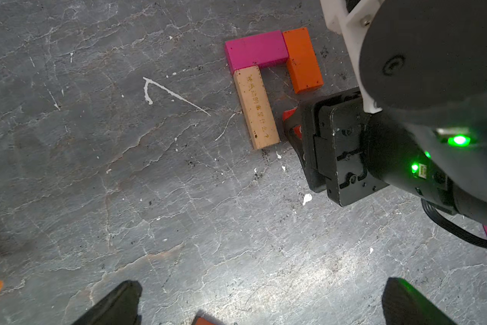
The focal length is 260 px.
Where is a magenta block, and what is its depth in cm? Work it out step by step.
Pixel: (260, 50)
Edge pixels: (226, 58), (285, 45)
Apparent span = sqrt((285 - 226)^2 + (58 - 45)^2) = 60 px
Real span: about 6.2 cm
Depth = focal length * real span / apparent span = 260 * 6.2 / 60 = 26.9 cm
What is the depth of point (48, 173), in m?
0.217
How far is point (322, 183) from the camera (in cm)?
18.9
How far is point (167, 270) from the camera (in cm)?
23.0
